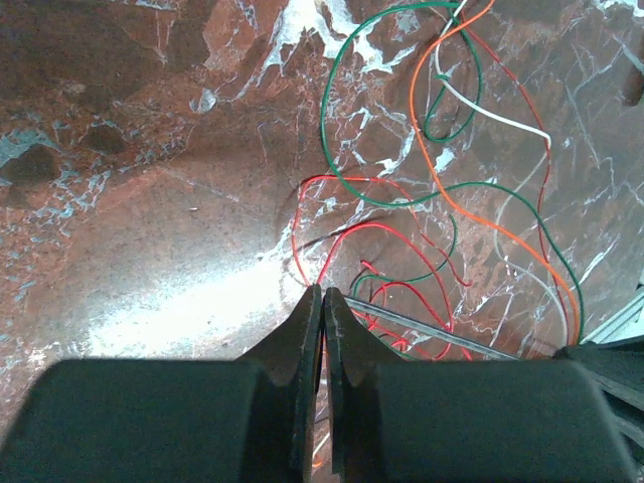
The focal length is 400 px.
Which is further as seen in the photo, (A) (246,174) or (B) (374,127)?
(B) (374,127)

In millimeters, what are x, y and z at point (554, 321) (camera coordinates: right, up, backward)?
(291, -99, -491)

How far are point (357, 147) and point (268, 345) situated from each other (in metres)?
0.159

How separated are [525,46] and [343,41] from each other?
0.164 m

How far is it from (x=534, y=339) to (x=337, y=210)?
1.212 feet

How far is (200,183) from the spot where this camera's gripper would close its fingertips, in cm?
7.3

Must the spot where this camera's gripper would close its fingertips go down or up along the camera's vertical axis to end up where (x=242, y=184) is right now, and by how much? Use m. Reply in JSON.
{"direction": "up", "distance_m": 0.046}

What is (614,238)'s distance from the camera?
0.514 m

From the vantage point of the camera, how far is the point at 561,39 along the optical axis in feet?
0.989

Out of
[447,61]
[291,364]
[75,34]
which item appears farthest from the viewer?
[447,61]

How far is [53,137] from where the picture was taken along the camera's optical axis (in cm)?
14.3

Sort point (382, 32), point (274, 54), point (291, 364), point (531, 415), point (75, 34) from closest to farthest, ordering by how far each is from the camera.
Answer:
point (531, 415) → point (291, 364) → point (75, 34) → point (274, 54) → point (382, 32)

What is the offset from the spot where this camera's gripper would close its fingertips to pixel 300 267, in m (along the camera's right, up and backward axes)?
(-0.007, 0.004, -0.080)

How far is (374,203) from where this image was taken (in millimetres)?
246

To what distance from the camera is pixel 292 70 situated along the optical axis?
186 mm

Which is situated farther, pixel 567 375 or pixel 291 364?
pixel 291 364

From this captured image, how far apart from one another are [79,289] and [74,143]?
61 mm

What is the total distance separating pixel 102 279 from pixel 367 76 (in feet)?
0.541

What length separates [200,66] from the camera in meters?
0.163

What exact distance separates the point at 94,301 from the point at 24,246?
0.116 ft

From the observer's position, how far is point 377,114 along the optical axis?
22.4cm

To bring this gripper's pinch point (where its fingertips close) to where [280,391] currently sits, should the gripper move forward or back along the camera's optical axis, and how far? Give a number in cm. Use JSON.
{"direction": "back", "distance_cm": 10.6}

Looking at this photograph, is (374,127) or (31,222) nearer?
(31,222)

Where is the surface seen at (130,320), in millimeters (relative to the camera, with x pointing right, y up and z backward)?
(-90, -36, -182)

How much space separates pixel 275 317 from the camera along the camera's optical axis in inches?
9.10

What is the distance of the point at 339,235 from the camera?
0.239m

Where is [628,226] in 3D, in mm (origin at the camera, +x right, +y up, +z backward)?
(414, 22, -529)
